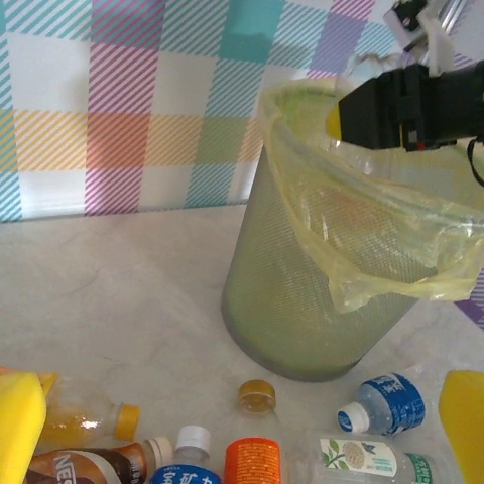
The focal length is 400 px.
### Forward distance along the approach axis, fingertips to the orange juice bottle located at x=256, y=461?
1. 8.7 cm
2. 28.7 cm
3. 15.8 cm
3

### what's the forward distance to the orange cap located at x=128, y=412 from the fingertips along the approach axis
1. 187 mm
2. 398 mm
1

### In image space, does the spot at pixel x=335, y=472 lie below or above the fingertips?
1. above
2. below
2

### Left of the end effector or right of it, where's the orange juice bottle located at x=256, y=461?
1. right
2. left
1

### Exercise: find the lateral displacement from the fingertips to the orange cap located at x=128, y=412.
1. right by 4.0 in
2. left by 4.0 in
2

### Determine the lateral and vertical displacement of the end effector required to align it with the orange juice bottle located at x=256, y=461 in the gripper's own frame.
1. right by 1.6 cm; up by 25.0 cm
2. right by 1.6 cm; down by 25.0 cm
2

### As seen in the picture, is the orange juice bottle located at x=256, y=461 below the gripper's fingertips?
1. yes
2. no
1

